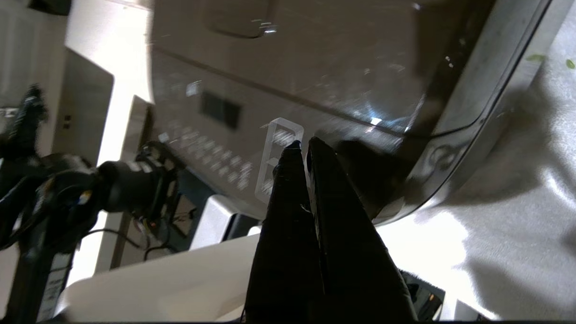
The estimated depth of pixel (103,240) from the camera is 82cm.
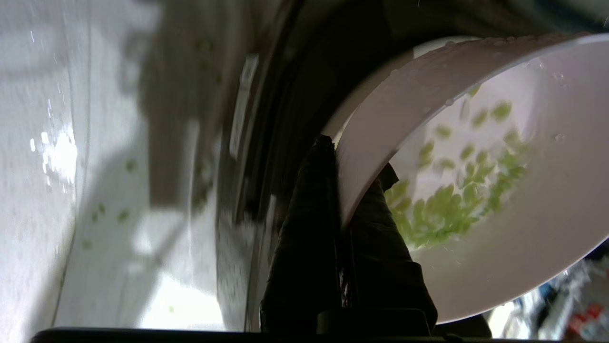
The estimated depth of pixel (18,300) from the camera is 28cm.
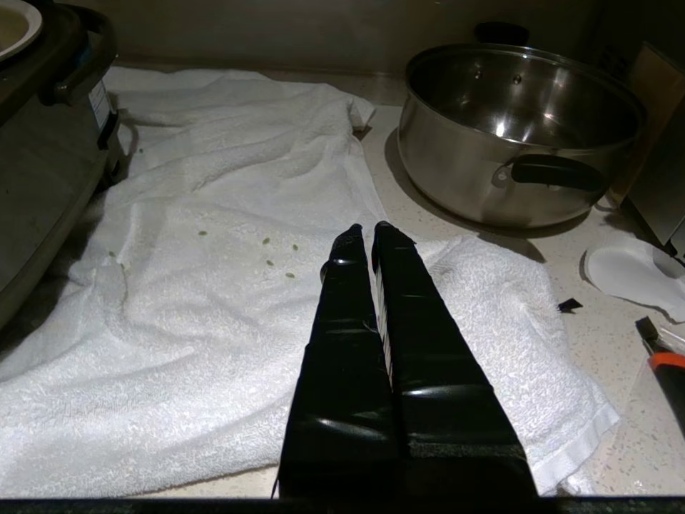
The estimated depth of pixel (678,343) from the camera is 39cm.
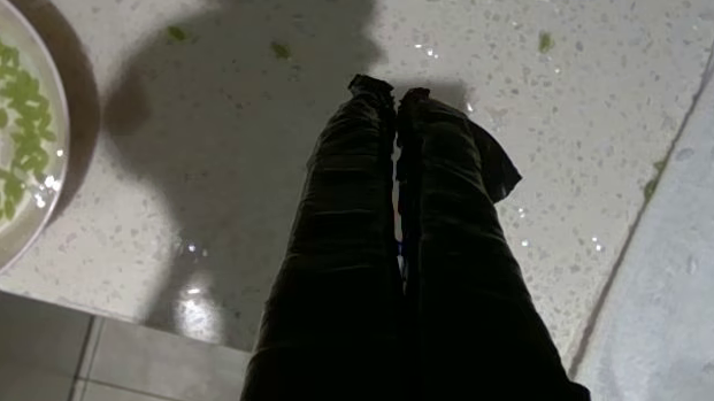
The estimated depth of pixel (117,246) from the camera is 31cm.
